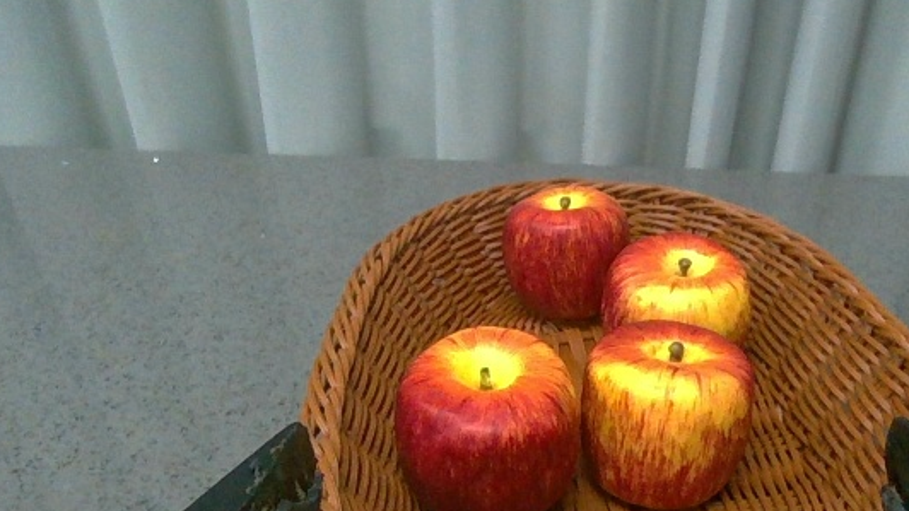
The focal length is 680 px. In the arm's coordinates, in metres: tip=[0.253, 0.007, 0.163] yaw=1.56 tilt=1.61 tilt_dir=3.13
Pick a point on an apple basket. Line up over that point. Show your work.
Apple basket: pixel (364, 364)
Where the gripper would land: below the image
Error right in the image ≈ -0.073 m
Error up in the image ≈ 0.153 m
Image right, in the arm's axes = (cos(yaw), sin(yaw)) = (cos(1.56), sin(1.56)) = (0.011, 1.000)
Image up, in the arm's axes = (-sin(yaw), cos(yaw)) = (-1.000, 0.011)
Move = error right * image right + error up * image up = -0.073 * (0.011, 1.000) + 0.153 * (-1.000, 0.011) = (-0.154, -0.071) m
New position = tip + move = (0.253, 0.007) + (-0.154, -0.071) = (0.099, -0.064) m
Distance to move = sqrt((-0.154)^2 + (-0.071)^2) = 0.170 m
Lined up before the move (within 0.02 m)? 0.170 >= 0.02, so no
